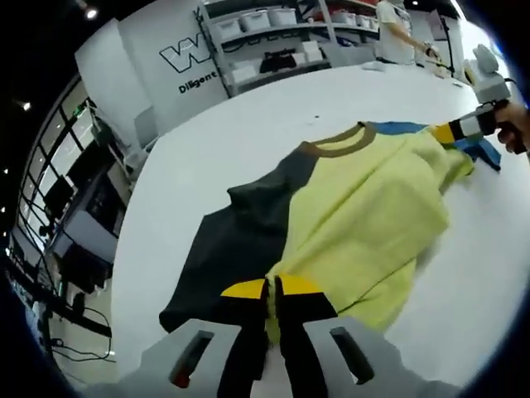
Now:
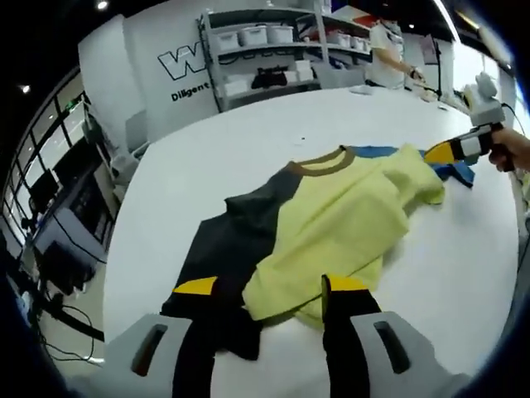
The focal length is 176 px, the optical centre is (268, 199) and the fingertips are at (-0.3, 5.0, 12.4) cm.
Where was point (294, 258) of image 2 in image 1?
[311, 261]
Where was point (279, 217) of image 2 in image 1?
[291, 209]
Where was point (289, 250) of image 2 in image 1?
[304, 253]
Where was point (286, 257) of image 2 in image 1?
[301, 261]
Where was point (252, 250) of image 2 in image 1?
[259, 249]
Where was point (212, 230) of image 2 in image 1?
[215, 227]
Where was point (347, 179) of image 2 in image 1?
[370, 160]
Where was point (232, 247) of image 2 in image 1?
[235, 248]
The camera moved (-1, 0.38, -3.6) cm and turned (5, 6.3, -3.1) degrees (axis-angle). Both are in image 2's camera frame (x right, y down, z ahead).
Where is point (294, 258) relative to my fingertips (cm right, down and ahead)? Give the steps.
In image 1: (311, 261)
Lens distortion: small
Corrected for the turn = (311, 261) rotated by (-5, -6.3, 3.1) degrees = (288, 279)
Parallax in y = 279 - 258 = 21 px
Pixels from centre = 279 - 199 = 80 px
Depth = (focal length * move down - pixels from centre * move ahead) / parallax = (176 * 0.38 - 80 * (-3.6)) / 21 = (66.88 - (-288)) / 21 = 354.88 / 21 = 16.9 cm
Right of the camera ≈ 2.6 cm
Down from the camera ≈ 5.9 cm
Offset = (right, down, depth) - fingertips = (2.6, 5.9, 16.9) - (-0.3, 5.0, 12.4) = (2.9, 0.9, 4.5) cm
Would the fingertips close on that exact spot? no
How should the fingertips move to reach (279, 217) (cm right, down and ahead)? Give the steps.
In image 1: (291, 209)
Lens distortion: small
Corrected for the turn = (291, 209) rotated by (-5, -6.3, 3.1) degrees = (271, 225)
Parallax in x = 271 - 279 = -8 px, too small to triangulate
Depth by eye ≈ 20.1 cm
Right of the camera = (x - centre x) * depth / focal length = (279 - 268) * 20.1 / 176 = 1.3 cm
Down from the camera = (y - centre y) * depth / focal length = (217 - 199) * 20.1 / 176 = 2.1 cm
Offset = (right, down, depth) - fingertips = (1.3, 2.1, 20.1) - (-0.3, 5.0, 12.4) = (1.6, -2.9, 7.7) cm
Would the fingertips close on that exact spot? no
